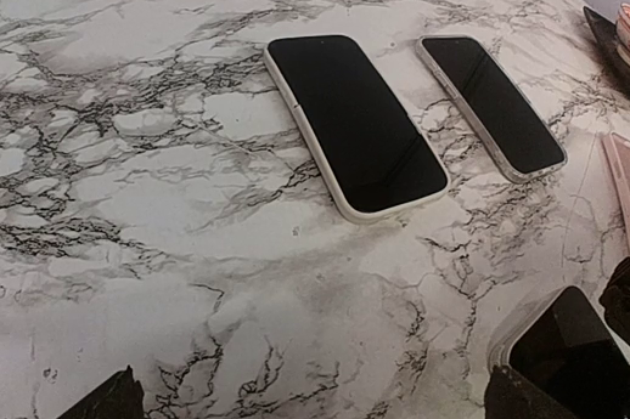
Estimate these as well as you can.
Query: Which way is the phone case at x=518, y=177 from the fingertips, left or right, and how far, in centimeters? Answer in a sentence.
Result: The left-right offset of the phone case at x=518, y=177 with respect to the end effector is 14.6 centimeters right.
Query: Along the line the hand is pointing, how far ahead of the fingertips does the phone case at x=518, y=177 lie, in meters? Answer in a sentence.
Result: Measured along the approach axis, the fingertips are short of the phone case at x=518, y=177 by 0.180 meters.
